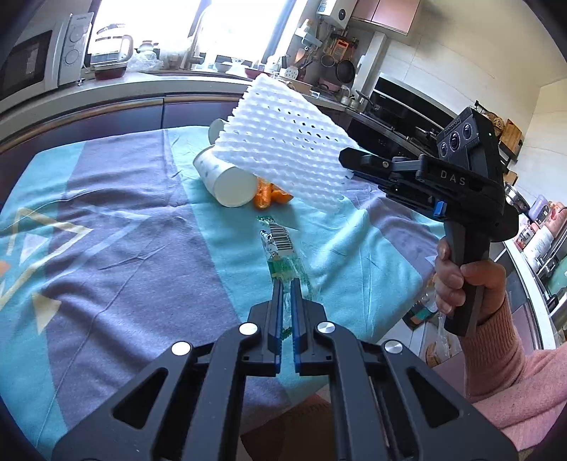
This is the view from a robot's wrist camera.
Prompt: depth from camera for the point at (433,210)
Answer in inches.
Response: approximately 7.4 inches

Prompt: Of the point at (180,323) and the point at (225,340), which is a longer way from the camera?
Response: the point at (180,323)

Prompt: Which is closer to the camera if you compare the point at (134,89) and the point at (277,368)?
Response: the point at (277,368)

